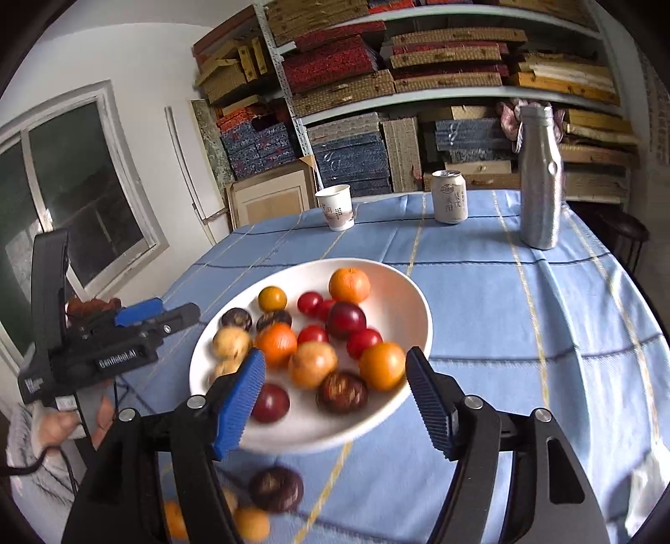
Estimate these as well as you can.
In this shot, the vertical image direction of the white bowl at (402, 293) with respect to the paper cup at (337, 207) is down.
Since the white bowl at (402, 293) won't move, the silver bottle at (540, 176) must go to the left in the image to meet it.
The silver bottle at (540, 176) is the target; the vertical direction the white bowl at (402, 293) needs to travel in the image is up.
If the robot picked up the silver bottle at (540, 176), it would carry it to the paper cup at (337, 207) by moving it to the left in the frame.
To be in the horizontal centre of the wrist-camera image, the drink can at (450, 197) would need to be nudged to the left.
